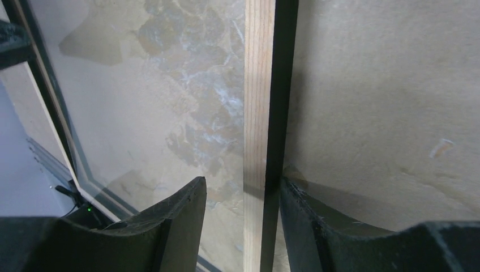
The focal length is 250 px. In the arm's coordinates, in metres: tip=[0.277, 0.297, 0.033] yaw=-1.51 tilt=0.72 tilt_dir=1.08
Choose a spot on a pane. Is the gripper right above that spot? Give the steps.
Pane: at (145, 56)
Going straight down, the gripper lands at: (246, 178)
Gap right in the image ≈ -0.097 m
Gap up in the image ≈ 0.064 m
Image right, in the arm's axes = (cos(yaw), sin(yaw)) = (cos(-1.51), sin(-1.51)) = (0.061, -0.998)
Image up, in the arm's axes = (-sin(yaw), cos(yaw)) = (0.998, 0.061)
Move = gap right · image right + gap up · image up = -0.097 · (0.061, -0.998) + 0.064 · (0.998, 0.061) = (0.058, 0.101) m
New position = tip + move = (0.277, 0.297) + (0.058, 0.101) = (0.335, 0.398) m
Distance to move = √(0.058² + 0.101²) = 0.116 m
Lined up (within 0.02 m)? 0.116 ≥ 0.02, so no
